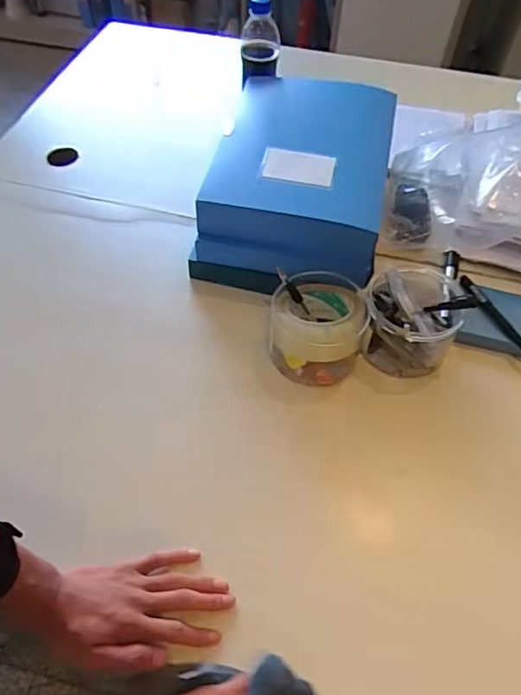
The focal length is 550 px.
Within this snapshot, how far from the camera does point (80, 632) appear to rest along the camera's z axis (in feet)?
1.583

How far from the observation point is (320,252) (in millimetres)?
724

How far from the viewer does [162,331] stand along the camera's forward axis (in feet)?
2.554

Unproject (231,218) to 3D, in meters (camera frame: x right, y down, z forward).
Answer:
(-0.039, -0.169, 0.721)

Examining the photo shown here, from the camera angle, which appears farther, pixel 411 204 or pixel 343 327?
pixel 411 204

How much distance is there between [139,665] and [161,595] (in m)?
0.061

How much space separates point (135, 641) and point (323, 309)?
17.08 inches

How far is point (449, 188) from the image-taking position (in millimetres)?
946

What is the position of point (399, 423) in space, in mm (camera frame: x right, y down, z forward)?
(172, 94, 686)

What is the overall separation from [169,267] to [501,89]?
2.710 feet

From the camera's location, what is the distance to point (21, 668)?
1.179m

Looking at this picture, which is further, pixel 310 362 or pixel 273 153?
pixel 273 153

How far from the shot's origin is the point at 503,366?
726 mm

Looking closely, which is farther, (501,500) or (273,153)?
(273,153)

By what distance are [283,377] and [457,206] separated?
0.384m

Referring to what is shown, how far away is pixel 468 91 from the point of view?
1.195 m

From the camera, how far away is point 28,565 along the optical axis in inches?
18.63

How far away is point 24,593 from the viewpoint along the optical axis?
0.464 meters

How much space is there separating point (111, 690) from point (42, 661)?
0.541 ft

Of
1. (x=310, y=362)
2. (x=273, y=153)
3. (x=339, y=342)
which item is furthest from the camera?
(x=273, y=153)

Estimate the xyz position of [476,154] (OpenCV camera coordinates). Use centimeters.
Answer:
(34.3, -30.7, 88.7)

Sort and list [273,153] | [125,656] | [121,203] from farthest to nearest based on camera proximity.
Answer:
[121,203]
[273,153]
[125,656]

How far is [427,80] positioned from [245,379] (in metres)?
0.877
